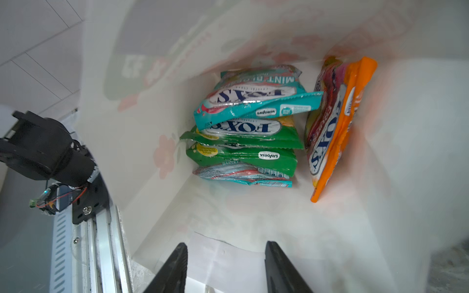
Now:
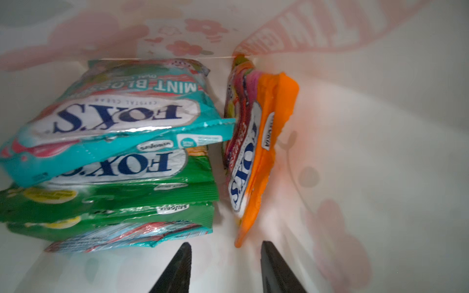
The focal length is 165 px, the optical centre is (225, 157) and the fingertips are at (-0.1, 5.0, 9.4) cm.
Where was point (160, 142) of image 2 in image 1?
[269, 109]
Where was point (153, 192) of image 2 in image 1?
[257, 143]
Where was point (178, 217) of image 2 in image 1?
[270, 165]
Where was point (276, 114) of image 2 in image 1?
[356, 87]
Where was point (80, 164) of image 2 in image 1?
[227, 118]
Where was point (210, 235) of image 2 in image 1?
[289, 189]
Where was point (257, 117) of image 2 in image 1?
[341, 95]
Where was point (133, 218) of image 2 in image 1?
[243, 158]
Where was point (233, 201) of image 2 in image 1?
[313, 167]
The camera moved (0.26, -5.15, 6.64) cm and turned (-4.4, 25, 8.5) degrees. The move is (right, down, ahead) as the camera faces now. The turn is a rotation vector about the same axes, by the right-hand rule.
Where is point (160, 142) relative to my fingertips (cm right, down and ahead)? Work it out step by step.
Match in image 1: (269, 109)
Lens distortion: small, but non-square pixels can throw off triangulation
Estimated depth ≈ 10.4 cm
Right of the camera = (x − centre x) × depth / focal length = (160 − 225) × 10.4 / 165 = -4.1 cm
Down from the camera = (y − centre y) × depth / focal length = (142 − 157) × 10.4 / 165 = -0.9 cm
Offset = (right, down, depth) − fingertips = (-4.1, -0.9, 10.4) − (-0.1, 5.0, 9.4) = (-4.0, -5.9, 1.0) cm
Between the fingers? no
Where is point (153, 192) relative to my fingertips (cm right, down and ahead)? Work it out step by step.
Match in image 1: (257, 143)
Lens distortion: small, but non-square pixels can throw off triangulation
Estimated depth ≈ 11.8 cm
Right of the camera ≈ -5.2 cm
Down from the camera ≈ 2.3 cm
Offset = (right, down, depth) − fingertips = (-5.2, 2.3, 11.8) − (-0.1, 5.0, 9.4) = (-5.1, -2.7, 2.4) cm
Between the fingers? no
